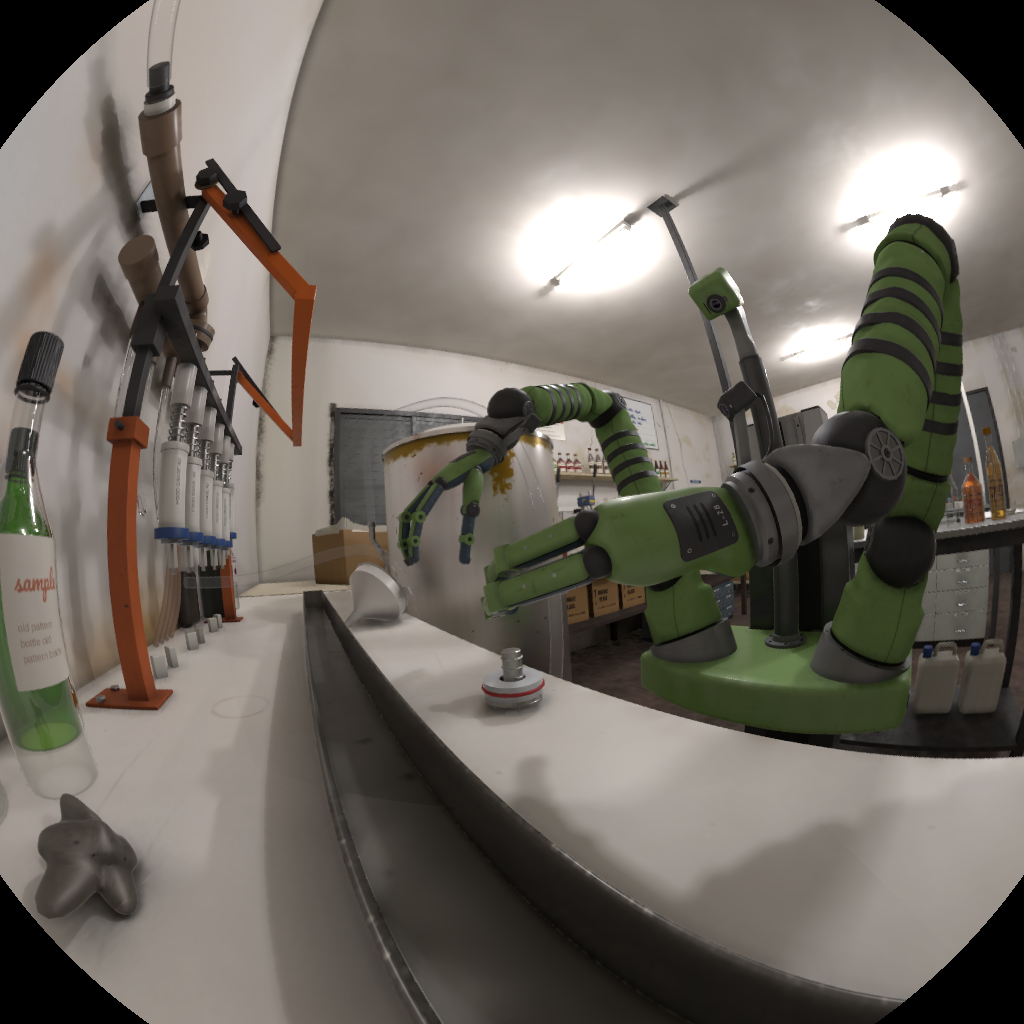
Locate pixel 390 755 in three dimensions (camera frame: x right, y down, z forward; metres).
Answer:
(-0.084, 0.168, 0.214)

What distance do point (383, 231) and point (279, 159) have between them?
722mm

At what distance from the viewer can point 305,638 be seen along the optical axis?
0.38 metres

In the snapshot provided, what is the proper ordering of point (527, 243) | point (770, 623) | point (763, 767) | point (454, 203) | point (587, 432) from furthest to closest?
point (587, 432)
point (527, 243)
point (454, 203)
point (770, 623)
point (763, 767)

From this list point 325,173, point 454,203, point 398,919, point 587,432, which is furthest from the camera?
point 587,432

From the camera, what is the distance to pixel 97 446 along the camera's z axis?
11.47 inches

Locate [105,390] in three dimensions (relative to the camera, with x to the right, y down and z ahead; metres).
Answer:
(-0.582, -0.174, 0.293)

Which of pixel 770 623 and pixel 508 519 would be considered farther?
pixel 508 519

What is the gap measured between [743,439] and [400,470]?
1.02m

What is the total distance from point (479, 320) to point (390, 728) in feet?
9.23

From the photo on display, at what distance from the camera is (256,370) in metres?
1.81

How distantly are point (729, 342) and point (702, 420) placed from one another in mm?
2327

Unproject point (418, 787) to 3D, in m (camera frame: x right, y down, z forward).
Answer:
(-0.055, 0.162, 0.177)

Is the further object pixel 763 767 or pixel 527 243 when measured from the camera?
pixel 527 243

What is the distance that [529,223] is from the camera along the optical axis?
1.61 meters

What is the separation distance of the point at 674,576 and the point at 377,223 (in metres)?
2.13

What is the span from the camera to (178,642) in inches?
18.72

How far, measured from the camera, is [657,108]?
0.82 meters

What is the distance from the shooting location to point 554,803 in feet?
0.53

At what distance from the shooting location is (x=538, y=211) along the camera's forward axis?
1.52m

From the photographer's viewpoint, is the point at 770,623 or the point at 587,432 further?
the point at 587,432

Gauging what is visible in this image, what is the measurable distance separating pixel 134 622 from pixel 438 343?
300.3cm

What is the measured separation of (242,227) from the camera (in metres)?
0.29
